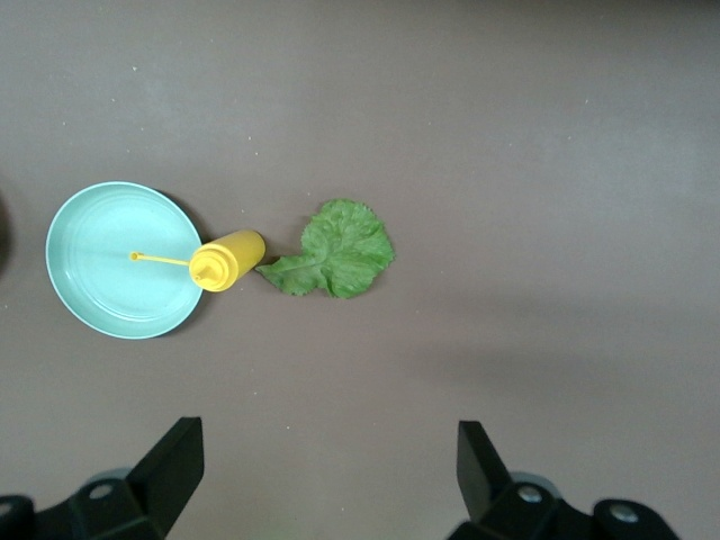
### How much distance separates the camera from the green lettuce leaf at pixel [345, 242]? Answer in a sentence.
The green lettuce leaf at pixel [345, 242] sits 54.0cm from the camera.

### Find the gripper-frame vertical offset from the pointing axis to the green lettuce leaf at pixel [345, 242]. Answer in a sentence.
The up/down offset of the green lettuce leaf at pixel [345, 242] from the tool axis, in the gripper's own frame, is 5.2cm up.

